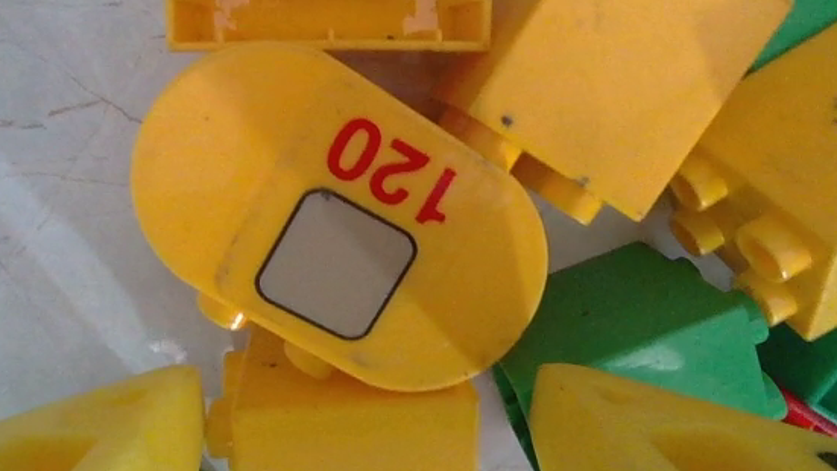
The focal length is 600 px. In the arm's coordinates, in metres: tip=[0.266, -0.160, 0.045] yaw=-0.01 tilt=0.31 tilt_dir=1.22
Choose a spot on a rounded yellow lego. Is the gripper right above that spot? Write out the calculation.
Rounded yellow lego: at (344, 218)
Going straight down, the gripper lands at: (368, 397)
Offset right in the picture ≈ -0.003 m
Offset up in the picture ≈ 0.030 m
Picture right, in the arm's axes = (cos(yaw), sin(yaw)) = (cos(-0.01), sin(-0.01)) = (1.000, -0.010)
Picture up, in the arm's axes = (-sin(yaw), cos(yaw)) = (0.010, 1.000)
Move = offset right × picture right + offset up × picture up = -0.003 × (1.000, -0.010) + 0.030 × (0.010, 1.000) = (-0.003, 0.030) m
Goal = tip + move = (0.266, -0.160) + (-0.003, 0.030) = (0.263, -0.130) m
Distance to move = √((-0.003)² + 0.030²) = 0.030 m
Lined up (within 0.02 m)? 0.030 ≥ 0.02, so no
